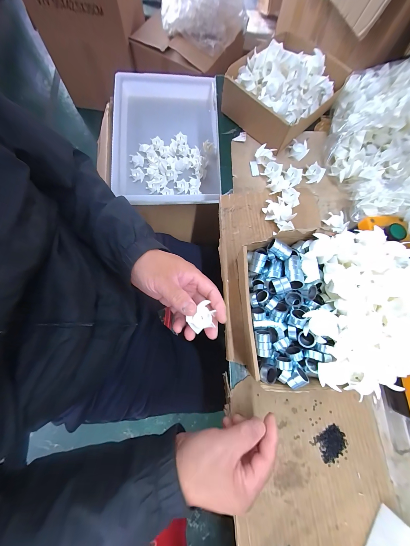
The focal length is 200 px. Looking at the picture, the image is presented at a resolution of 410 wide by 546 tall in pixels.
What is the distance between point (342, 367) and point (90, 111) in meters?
1.82

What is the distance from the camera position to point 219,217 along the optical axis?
39.9cm

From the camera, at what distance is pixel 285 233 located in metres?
0.30

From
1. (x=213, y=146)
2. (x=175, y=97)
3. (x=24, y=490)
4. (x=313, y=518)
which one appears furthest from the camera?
(x=175, y=97)

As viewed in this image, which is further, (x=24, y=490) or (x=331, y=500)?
(x=331, y=500)

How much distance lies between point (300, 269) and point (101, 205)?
31.0 centimetres

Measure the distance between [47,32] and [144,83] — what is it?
2.934 ft

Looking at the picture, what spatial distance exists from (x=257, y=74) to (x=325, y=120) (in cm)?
19.0

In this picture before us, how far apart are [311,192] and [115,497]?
54.0 cm

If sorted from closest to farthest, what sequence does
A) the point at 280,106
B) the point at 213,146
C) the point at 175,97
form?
1. the point at 280,106
2. the point at 213,146
3. the point at 175,97

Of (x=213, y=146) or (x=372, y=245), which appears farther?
(x=213, y=146)

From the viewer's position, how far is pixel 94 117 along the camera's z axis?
4.300 ft

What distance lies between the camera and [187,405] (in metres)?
0.47

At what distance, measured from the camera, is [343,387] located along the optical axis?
25.7 centimetres

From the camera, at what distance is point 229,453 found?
8.62 inches

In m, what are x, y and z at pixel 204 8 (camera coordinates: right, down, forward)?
(-0.004, -1.185, 0.895)

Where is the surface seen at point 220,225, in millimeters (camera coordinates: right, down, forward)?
(31, -93, 392)

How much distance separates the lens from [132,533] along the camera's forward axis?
19.9 centimetres

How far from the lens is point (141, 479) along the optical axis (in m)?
0.21

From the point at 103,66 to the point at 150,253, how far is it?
1426 mm

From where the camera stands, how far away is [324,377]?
0.26 m

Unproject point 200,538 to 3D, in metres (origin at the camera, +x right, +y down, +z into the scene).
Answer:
(-0.017, 1.077, 0.810)

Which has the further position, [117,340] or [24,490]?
[117,340]
